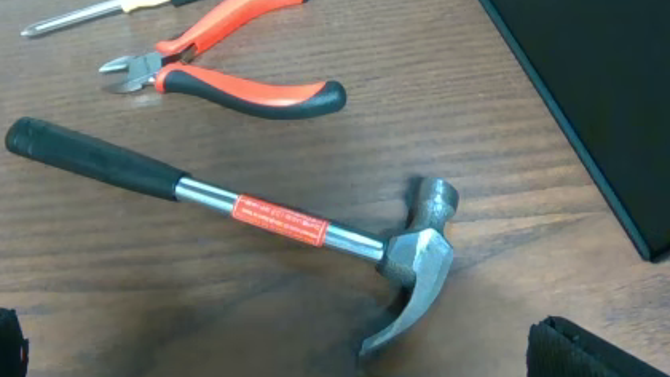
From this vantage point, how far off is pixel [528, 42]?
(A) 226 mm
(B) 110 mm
A

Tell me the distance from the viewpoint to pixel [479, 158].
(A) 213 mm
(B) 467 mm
A

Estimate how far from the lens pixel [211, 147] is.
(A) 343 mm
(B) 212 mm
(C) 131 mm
B

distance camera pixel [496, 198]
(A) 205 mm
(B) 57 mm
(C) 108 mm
A

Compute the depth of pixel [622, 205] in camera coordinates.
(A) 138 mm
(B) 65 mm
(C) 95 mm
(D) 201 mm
D

